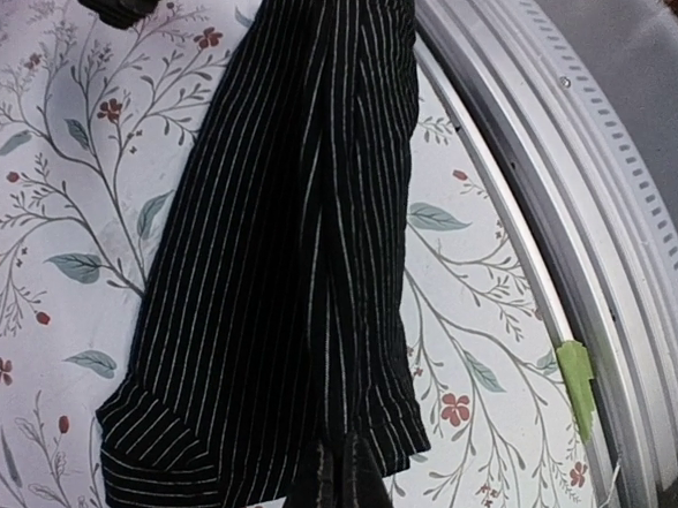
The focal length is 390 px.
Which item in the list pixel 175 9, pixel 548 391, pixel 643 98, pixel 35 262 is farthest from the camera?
pixel 643 98

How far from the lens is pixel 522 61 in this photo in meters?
0.247

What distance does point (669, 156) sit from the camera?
0.257 metres

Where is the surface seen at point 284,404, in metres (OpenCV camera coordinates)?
(-0.023, 0.062, 0.153)

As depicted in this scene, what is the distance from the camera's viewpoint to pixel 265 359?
157 millimetres

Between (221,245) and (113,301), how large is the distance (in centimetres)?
5.6

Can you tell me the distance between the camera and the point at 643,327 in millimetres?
200

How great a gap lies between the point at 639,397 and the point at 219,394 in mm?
242

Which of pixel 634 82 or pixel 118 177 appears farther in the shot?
pixel 634 82

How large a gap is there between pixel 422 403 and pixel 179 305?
0.376 feet

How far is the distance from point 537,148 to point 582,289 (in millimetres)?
93

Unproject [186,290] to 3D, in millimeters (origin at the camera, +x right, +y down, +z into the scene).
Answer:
(-65, 16, 158)

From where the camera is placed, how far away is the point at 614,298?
0.202 meters

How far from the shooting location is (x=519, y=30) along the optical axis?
25.7 centimetres

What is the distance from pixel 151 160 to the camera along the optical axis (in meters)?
0.176

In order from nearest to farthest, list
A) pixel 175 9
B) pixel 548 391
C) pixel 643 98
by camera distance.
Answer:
pixel 548 391, pixel 175 9, pixel 643 98

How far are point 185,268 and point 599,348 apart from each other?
0.233 m

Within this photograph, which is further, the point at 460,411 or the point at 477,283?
the point at 477,283

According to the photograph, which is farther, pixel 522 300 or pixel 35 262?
pixel 522 300

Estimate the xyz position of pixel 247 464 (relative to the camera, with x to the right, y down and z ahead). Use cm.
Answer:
(-3.8, 8.7, 14.4)

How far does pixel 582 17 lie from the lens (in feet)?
0.967

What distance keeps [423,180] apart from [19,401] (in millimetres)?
229

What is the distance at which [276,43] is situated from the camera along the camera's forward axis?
0.202 meters
